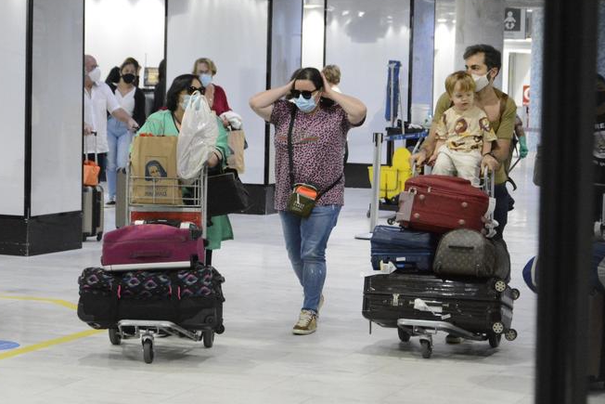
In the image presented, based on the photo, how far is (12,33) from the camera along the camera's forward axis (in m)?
12.4

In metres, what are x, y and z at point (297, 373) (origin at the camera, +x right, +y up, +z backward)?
(-0.03, -0.99, -7.17)

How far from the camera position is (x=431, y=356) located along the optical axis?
25.4 ft

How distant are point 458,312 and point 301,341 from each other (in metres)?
1.20

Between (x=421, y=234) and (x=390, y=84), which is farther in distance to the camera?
(x=390, y=84)

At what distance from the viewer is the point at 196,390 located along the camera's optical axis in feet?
22.0

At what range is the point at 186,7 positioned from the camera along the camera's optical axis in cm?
1775

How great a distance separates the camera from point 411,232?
7.77 metres

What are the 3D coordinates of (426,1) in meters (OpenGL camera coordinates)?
(2.22, 3.59, -22.24)

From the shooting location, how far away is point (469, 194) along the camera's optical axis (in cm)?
765

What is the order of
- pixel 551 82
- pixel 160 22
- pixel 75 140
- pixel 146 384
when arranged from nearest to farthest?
pixel 551 82 < pixel 146 384 < pixel 75 140 < pixel 160 22

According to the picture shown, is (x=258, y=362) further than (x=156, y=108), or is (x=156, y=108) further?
(x=156, y=108)

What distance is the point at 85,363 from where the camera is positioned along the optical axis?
24.1 ft

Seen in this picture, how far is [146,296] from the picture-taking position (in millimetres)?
7338

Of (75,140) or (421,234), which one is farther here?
(75,140)

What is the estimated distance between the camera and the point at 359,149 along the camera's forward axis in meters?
22.6

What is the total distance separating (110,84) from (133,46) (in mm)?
9368

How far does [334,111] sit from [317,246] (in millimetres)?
895

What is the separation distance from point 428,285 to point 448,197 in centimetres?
56

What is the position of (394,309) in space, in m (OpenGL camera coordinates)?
(0.57, -0.66, -7.68)

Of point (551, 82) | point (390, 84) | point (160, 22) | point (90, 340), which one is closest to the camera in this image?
point (551, 82)

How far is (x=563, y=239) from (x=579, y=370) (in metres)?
0.16

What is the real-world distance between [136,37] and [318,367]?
70.6 ft
